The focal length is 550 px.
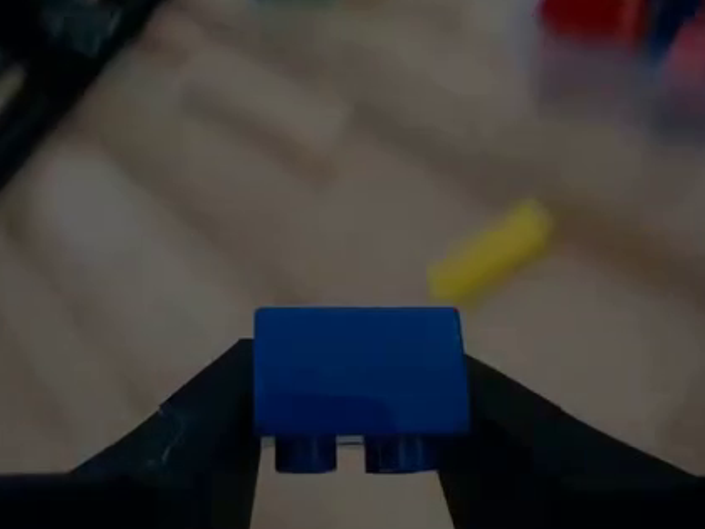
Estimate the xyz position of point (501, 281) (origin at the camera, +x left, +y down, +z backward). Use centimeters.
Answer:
(-8.3, 1.0, -32.1)

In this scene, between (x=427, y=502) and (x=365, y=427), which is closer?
(x=365, y=427)

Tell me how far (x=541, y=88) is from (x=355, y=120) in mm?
127

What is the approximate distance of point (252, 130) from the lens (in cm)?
44.2

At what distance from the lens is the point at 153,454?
0.060 metres

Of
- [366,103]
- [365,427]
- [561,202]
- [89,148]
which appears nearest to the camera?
[365,427]

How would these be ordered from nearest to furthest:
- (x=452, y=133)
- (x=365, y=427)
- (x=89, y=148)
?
(x=365, y=427)
(x=452, y=133)
(x=89, y=148)

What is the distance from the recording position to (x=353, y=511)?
29.6 cm

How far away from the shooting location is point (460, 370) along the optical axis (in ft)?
0.277

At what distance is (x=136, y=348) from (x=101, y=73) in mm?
333

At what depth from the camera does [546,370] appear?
0.964 feet

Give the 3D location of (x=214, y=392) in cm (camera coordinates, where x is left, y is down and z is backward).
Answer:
(2.1, 1.9, -7.9)

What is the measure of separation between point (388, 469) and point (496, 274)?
0.241 meters

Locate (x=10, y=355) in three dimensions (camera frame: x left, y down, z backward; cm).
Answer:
(29.1, 7.7, -43.6)

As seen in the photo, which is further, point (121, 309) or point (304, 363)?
point (121, 309)

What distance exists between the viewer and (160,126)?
48.7 cm

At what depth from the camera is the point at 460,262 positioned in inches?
12.54

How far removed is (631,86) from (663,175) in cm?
6.4

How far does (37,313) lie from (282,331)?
0.447 meters

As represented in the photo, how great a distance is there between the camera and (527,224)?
31.5cm

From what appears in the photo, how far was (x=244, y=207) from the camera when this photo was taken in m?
0.411

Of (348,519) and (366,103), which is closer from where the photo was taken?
(348,519)

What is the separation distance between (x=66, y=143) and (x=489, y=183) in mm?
423
